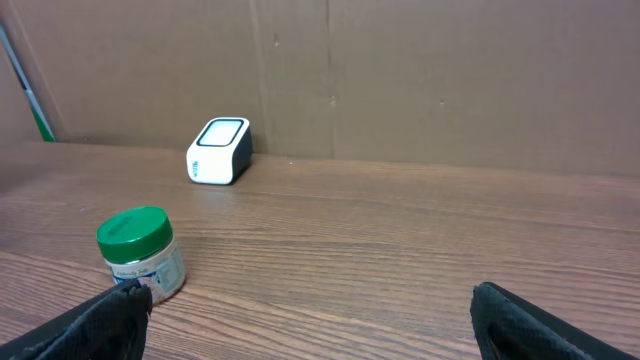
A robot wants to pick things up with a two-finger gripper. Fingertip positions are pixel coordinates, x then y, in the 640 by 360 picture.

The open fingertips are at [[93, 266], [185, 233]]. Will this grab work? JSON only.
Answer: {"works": true}

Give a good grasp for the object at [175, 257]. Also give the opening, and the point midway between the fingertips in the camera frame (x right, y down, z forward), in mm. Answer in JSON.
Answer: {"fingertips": [[93, 267], [183, 232]], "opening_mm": 86, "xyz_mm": [-181, 72, 332]}

